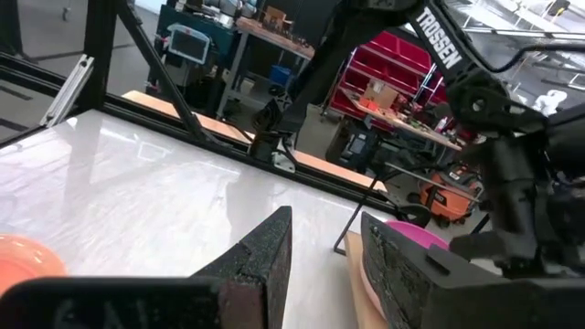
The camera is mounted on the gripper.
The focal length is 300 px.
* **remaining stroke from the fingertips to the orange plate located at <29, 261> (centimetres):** 14
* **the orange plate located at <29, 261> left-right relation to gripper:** left
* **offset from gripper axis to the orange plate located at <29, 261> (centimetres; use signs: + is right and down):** [-27, 14]
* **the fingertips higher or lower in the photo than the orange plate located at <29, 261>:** higher
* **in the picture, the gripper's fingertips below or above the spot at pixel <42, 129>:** below
